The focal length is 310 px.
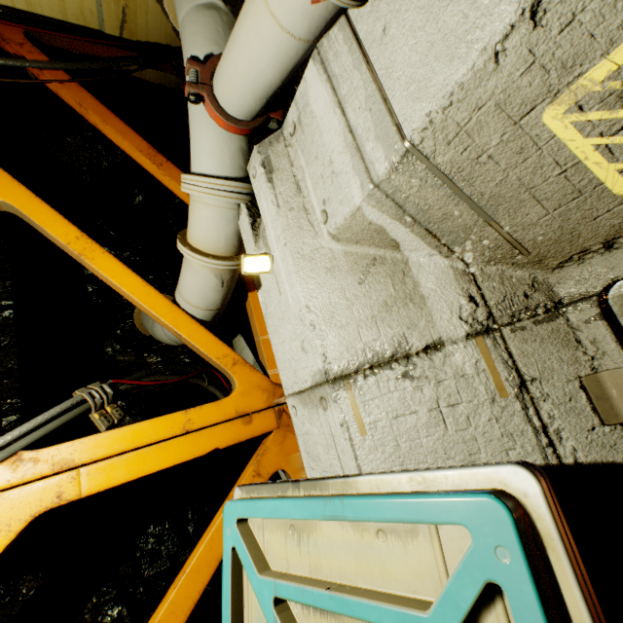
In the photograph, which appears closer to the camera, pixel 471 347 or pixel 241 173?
pixel 471 347

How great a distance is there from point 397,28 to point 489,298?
111 cm

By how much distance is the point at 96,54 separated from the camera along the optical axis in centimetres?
370

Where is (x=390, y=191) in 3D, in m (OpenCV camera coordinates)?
(0.34, -0.52, 1.34)

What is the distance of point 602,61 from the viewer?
2.68 ft

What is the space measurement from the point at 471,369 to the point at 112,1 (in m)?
5.20

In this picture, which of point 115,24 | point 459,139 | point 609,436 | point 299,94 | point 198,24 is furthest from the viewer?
point 115,24

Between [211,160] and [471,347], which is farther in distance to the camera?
[211,160]

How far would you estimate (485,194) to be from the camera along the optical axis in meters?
1.18

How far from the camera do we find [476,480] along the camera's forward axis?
1.01 m

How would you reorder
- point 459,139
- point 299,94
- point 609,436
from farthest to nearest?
1. point 299,94
2. point 609,436
3. point 459,139

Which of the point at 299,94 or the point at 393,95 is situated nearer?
the point at 393,95

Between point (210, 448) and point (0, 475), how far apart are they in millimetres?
1321

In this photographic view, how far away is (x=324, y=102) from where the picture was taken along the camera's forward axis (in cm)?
156

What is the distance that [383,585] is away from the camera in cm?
111

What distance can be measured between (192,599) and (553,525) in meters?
2.51

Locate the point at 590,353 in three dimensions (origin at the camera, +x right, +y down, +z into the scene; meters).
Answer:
(1.08, 0.16, 1.21)

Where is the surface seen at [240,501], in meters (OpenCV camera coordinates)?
(-0.38, 1.01, 1.66)

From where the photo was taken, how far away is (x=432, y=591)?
994 millimetres

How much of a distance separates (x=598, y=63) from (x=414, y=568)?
159 cm

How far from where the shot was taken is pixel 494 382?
1333 millimetres

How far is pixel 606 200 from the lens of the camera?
1024 millimetres

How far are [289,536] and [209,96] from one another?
259cm
